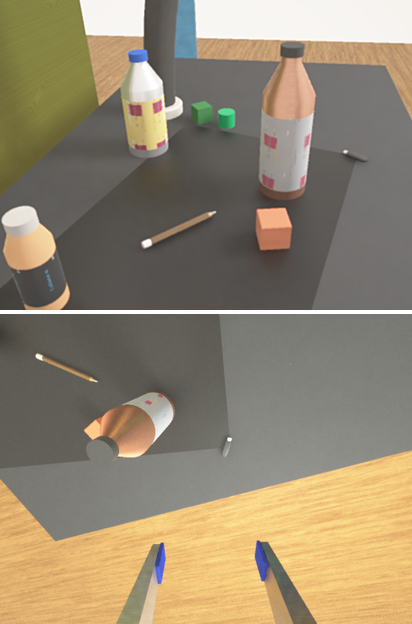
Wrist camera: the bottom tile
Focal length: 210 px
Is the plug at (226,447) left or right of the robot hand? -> right
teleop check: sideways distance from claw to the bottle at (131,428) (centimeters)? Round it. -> left 9
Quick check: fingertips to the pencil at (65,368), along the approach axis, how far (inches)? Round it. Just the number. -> 13
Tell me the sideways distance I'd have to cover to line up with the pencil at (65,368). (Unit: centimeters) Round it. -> left 25
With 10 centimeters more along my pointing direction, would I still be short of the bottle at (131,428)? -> Yes
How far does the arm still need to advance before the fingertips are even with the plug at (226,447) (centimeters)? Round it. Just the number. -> 30
